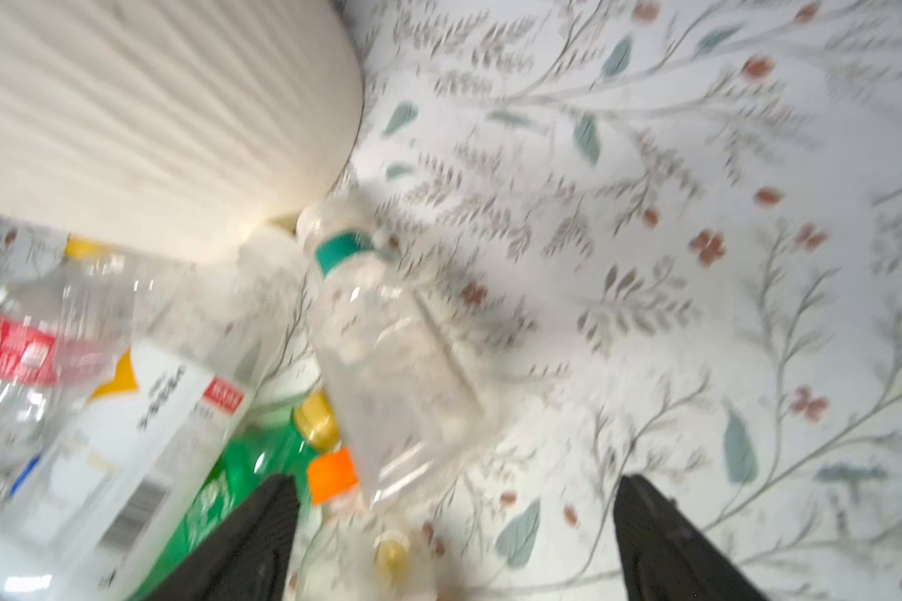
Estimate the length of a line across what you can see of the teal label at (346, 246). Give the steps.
True span ≈ 3.0 cm
Opposite edges: (317, 262), (366, 236)
Span in the image = √((366 - 317)² + (262 - 236)²) = 55 px
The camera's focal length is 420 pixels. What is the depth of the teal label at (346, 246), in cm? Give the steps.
Distance from the camera = focal length · true span / span in the image = 420 · 3.0 / 55 = 22.9 cm
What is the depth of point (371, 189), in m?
0.287
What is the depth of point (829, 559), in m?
0.172
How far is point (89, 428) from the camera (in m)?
0.186
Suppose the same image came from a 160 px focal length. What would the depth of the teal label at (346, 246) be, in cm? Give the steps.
Distance from the camera = focal length · true span / span in the image = 160 · 3.0 / 55 = 8.7 cm
